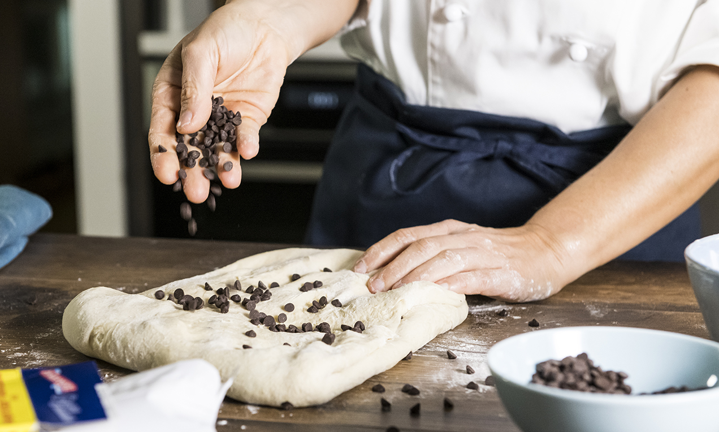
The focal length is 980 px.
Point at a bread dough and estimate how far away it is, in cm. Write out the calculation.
Location: (267, 357)
Edges: (63, 331), (465, 317)
Size in the image = √((465 − 63)² + (331 − 317)²) = 402 px
Actual size ≈ 34.0 cm
Distance = focal length × actual size / size in the image = 980 × 34.0 / 402 = 82.9 cm
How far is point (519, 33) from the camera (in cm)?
108.6
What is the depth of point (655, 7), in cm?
103.2
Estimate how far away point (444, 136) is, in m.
1.131
